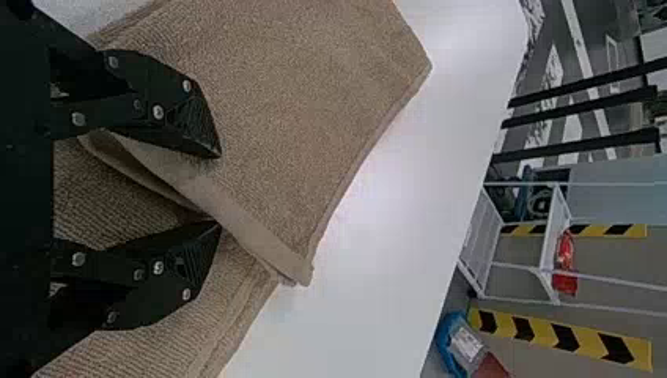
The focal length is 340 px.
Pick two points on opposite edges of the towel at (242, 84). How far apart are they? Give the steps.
True span ≈ 18.4 cm
Edges: (125, 18), (366, 155)
Span in the image = √((366 − 125)² + (155 − 18)²) = 277 px
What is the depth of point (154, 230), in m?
0.188
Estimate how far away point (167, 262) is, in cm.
15.2
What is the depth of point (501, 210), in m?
2.337
